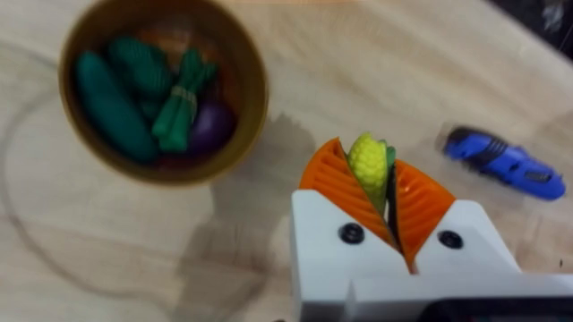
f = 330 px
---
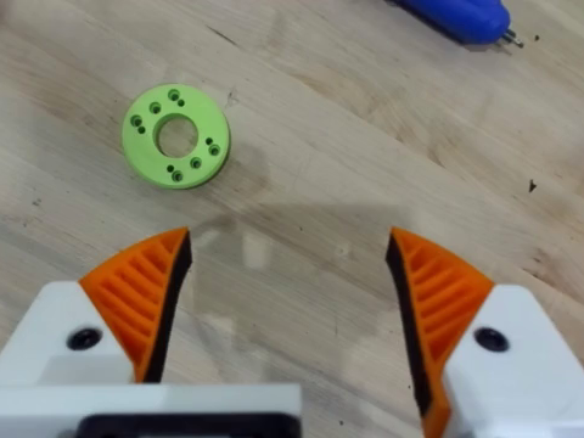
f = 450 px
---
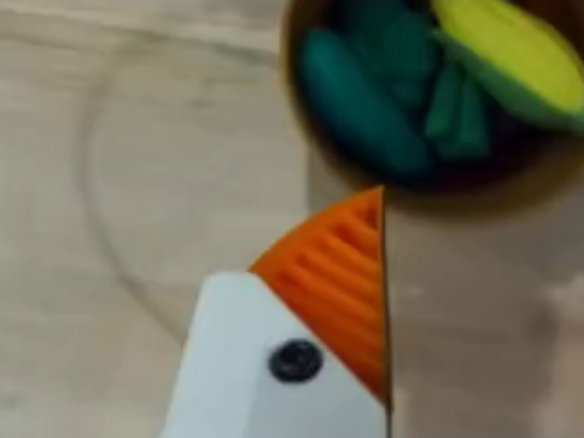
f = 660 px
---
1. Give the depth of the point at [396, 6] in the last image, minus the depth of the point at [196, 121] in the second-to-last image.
-6.4 cm.
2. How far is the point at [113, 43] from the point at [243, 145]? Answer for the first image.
14.1 cm.
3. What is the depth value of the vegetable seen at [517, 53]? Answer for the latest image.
26.0 cm.
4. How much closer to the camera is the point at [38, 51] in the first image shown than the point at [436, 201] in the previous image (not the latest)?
12.7 cm.
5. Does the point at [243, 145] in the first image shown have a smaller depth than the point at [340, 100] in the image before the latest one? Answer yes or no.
Yes.
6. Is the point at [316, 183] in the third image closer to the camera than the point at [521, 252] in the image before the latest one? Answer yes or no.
Yes.
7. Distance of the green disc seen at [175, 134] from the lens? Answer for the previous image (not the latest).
38.1 cm.
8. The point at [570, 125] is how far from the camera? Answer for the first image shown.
52.8 cm.
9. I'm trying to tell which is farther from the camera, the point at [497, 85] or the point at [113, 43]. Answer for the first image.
The point at [497, 85].
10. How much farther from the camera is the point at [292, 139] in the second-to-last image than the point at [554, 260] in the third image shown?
6.8 cm.
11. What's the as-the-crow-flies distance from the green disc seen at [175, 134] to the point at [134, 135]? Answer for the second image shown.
3.5 cm.
